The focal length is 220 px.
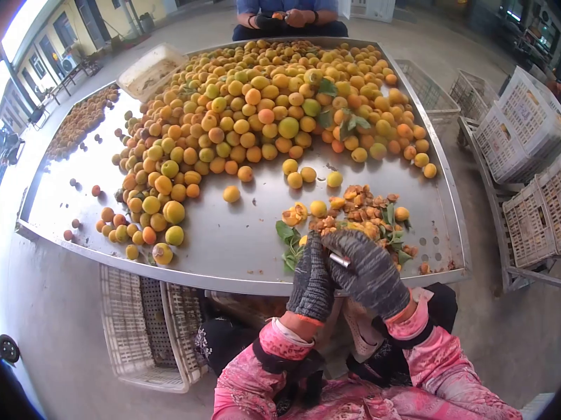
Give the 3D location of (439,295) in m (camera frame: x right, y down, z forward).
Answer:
(0.287, 0.163, 0.292)

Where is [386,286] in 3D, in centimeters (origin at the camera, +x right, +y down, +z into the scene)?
(12.9, 9.5, 22.8)

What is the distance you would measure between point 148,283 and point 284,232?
756 millimetres

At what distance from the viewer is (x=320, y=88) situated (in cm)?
47.1

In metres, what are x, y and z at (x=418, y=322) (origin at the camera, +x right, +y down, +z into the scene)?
(0.183, 0.156, 0.218)

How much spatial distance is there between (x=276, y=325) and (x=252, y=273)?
17.3 centimetres

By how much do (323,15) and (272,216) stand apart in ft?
3.04

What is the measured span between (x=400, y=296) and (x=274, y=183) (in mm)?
403

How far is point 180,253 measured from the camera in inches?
18.57

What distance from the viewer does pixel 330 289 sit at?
0.875 ft

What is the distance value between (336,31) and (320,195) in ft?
2.86

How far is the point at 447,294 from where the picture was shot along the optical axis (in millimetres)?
291

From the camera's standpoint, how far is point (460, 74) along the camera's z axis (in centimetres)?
83.2

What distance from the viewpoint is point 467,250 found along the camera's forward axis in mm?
334

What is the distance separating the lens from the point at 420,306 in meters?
0.23

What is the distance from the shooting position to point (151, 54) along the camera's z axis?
69.6 centimetres

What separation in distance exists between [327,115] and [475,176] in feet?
2.98

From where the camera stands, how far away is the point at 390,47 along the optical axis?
145.4cm
